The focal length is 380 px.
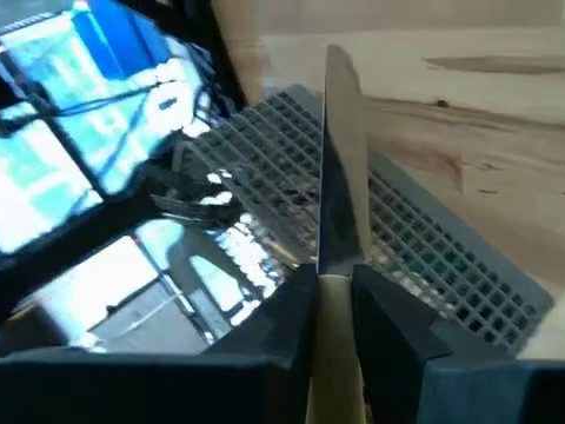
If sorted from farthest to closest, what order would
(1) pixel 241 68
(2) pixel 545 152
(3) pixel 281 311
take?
(1) pixel 241 68, (2) pixel 545 152, (3) pixel 281 311

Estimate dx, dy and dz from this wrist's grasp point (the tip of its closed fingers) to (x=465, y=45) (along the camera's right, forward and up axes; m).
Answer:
(0.098, 0.122, 0.123)

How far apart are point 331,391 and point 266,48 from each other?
37.8 cm

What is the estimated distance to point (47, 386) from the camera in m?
0.035

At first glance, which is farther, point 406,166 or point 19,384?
point 406,166

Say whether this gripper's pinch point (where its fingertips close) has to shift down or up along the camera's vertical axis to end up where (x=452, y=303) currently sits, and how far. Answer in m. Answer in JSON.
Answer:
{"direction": "down", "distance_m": 0.049}

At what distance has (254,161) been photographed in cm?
34.6

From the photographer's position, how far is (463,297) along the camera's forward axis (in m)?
0.285

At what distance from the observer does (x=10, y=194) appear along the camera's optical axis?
2.709m

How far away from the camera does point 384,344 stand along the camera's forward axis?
0.074 meters

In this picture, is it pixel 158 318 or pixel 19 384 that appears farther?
pixel 158 318

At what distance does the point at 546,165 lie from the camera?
23.1 cm

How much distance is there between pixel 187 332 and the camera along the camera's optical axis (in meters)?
3.413

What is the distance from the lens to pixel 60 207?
2.870 meters

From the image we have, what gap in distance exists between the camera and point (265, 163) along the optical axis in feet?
1.121

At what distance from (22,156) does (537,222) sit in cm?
318.9

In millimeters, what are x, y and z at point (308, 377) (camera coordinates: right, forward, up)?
(6, 79, -35)

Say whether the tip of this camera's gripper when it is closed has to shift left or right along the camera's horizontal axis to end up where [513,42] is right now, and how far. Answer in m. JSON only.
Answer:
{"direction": "right", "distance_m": 0.115}

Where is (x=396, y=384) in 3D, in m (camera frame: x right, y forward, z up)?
(0.021, 0.068, -0.032)

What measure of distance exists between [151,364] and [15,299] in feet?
1.530

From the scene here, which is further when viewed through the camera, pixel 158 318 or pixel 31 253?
pixel 158 318

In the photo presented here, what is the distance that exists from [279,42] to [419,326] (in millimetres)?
364

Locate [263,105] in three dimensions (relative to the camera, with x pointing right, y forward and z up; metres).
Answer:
(-0.019, 0.385, 0.107)

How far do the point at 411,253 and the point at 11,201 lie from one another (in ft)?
10.276

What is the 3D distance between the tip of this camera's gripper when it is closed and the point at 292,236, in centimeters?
19.3

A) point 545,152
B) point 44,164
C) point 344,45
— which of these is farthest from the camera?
point 44,164

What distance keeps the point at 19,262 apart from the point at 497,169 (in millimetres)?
457
